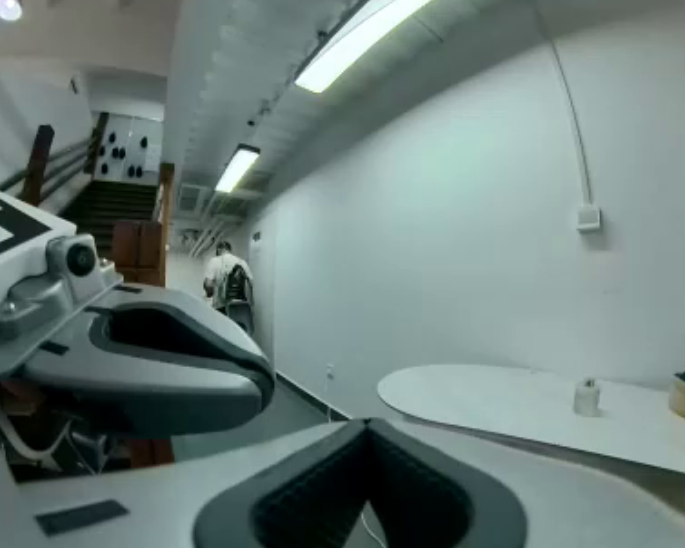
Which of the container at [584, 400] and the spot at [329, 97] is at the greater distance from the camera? The spot at [329, 97].
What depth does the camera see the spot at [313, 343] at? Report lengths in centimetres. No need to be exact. 238 centimetres.
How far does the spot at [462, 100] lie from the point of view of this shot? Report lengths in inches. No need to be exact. 49 inches.
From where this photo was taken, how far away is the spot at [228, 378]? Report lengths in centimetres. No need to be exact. 10 centimetres.
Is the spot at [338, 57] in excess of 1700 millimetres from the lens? Nope.
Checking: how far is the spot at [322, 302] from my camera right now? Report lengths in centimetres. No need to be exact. 228 centimetres.
